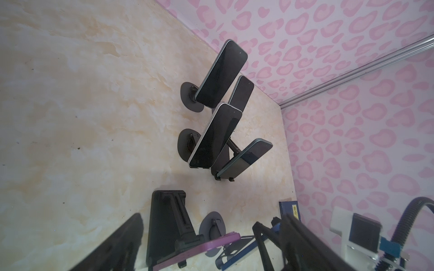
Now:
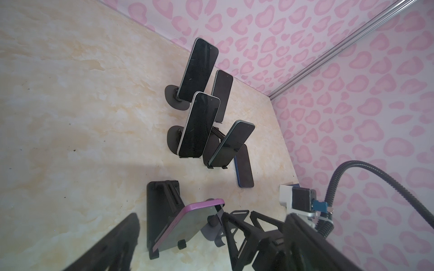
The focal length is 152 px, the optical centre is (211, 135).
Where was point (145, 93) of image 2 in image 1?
[160, 88]
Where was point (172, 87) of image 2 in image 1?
[188, 85]
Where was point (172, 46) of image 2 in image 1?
[193, 38]
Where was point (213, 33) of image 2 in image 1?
[239, 31]
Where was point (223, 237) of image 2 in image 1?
[224, 257]
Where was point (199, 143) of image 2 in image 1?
[213, 155]
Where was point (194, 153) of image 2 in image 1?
[205, 164]
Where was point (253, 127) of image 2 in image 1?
[270, 145]
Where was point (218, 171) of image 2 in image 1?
[224, 182]
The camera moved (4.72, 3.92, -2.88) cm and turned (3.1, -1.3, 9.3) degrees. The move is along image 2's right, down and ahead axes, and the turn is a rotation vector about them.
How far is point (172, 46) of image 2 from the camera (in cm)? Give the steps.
In image 1: (193, 38)
Lens distortion: small, but non-square pixels can throw off triangulation
Estimated depth ≈ 55.0 cm
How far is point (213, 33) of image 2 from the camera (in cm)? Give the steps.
In image 1: (239, 31)
Lens distortion: small, but non-square pixels can throw off triangulation
Estimated depth ≈ 58.9 cm
